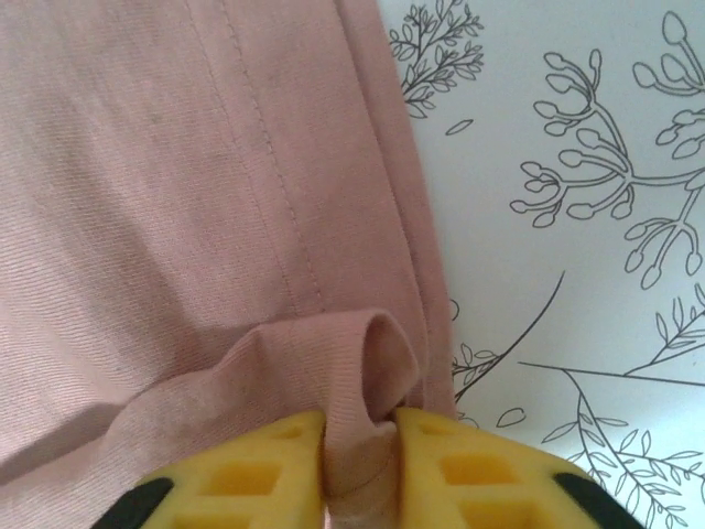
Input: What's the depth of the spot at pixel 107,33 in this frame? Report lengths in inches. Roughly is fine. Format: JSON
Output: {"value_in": 3}
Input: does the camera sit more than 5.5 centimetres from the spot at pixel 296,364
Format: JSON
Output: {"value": true}
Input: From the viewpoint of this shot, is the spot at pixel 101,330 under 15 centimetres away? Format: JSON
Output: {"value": true}
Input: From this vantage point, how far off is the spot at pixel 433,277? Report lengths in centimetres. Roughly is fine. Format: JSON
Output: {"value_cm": 9}
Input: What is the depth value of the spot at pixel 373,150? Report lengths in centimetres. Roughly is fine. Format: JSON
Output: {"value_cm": 8}
